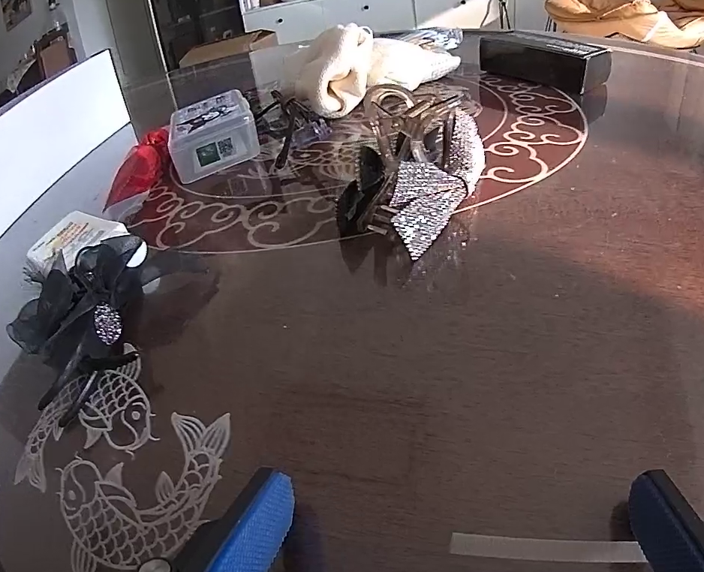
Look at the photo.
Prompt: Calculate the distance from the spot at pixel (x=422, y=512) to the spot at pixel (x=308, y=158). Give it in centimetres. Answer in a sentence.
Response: Between the spot at pixel (x=422, y=512) and the spot at pixel (x=308, y=158), the distance is 23.7 cm.

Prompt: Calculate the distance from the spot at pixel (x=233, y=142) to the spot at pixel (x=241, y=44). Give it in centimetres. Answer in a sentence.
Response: Between the spot at pixel (x=233, y=142) and the spot at pixel (x=241, y=44), the distance is 289.8 cm.

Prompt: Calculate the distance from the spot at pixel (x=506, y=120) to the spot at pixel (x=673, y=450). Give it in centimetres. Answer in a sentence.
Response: Between the spot at pixel (x=506, y=120) and the spot at pixel (x=673, y=450), the distance is 25.5 cm.

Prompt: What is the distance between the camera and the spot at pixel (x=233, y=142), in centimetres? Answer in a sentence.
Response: The estimated depth of the spot at pixel (x=233, y=142) from the camera is 30.3 cm.

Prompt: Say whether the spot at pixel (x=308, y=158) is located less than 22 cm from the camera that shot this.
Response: no

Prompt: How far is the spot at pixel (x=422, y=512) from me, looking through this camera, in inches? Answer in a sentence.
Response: The spot at pixel (x=422, y=512) lies at roughly 4.6 in from the camera.

